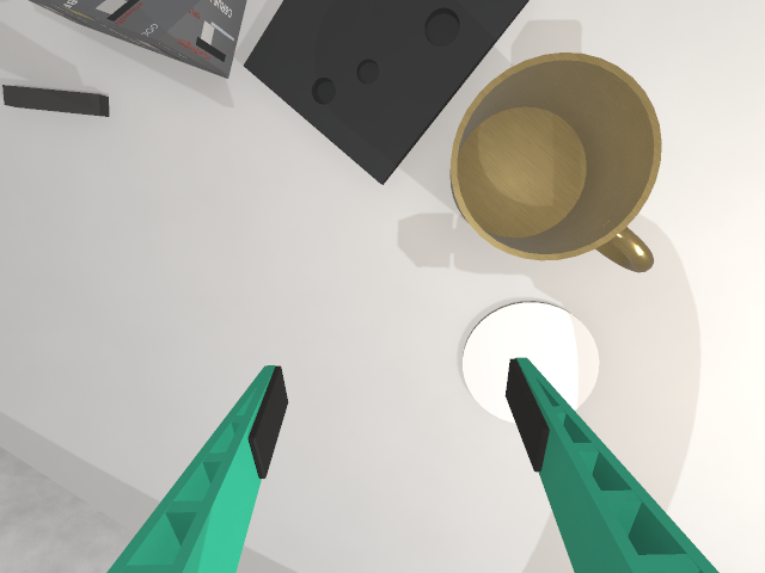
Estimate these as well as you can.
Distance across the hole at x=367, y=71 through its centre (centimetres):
1.5
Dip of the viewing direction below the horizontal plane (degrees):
75
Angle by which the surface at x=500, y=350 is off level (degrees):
0
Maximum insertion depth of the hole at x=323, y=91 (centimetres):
0.9
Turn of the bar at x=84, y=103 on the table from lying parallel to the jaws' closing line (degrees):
9
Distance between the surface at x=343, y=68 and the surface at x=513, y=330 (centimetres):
21.3
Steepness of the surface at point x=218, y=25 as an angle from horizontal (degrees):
90
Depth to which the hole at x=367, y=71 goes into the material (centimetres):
0.6
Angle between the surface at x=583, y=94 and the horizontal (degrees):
90
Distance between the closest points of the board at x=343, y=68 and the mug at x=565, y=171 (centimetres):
2.2
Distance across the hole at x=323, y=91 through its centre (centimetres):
1.7
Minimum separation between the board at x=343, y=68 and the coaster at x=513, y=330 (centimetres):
12.0
